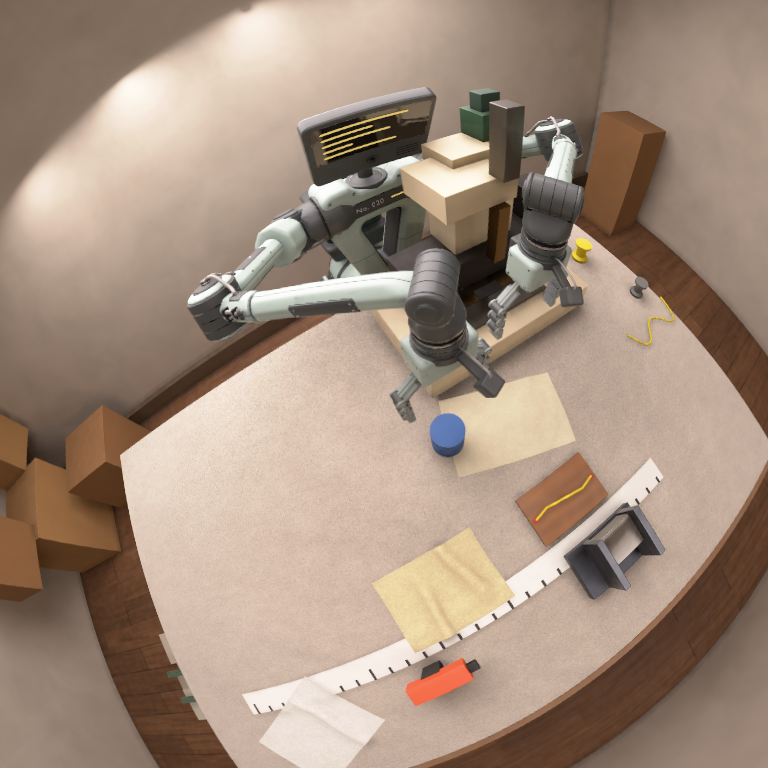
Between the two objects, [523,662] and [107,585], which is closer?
[523,662]

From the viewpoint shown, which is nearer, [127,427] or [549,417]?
[549,417]

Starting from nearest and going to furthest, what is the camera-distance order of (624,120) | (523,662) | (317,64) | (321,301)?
1. (321,301)
2. (523,662)
3. (317,64)
4. (624,120)

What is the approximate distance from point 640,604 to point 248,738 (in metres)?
0.95

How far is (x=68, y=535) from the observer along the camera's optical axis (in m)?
1.14

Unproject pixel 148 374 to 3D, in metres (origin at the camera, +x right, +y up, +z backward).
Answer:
(-1.393, 0.056, -1.666)

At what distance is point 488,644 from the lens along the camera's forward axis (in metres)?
0.51

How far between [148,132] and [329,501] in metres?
1.41

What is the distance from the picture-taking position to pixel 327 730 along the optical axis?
1.477 feet

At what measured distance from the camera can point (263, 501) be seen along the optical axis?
717 millimetres

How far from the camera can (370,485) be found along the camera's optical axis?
69.8cm

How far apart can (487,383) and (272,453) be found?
1.918 feet

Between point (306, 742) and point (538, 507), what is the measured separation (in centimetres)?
75.7

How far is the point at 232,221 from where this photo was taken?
1306 mm

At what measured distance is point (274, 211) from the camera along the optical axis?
138.1cm

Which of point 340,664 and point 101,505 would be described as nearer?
point 340,664

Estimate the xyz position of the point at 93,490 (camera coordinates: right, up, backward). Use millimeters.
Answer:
(-1619, -594, -1327)

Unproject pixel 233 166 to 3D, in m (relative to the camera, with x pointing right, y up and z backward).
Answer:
(-0.624, 0.902, -1.104)

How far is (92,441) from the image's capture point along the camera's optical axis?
1.31 m

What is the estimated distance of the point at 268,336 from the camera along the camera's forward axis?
76.49 inches

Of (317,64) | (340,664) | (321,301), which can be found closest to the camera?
(321,301)

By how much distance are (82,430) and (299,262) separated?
1585 millimetres

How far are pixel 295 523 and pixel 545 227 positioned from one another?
715mm
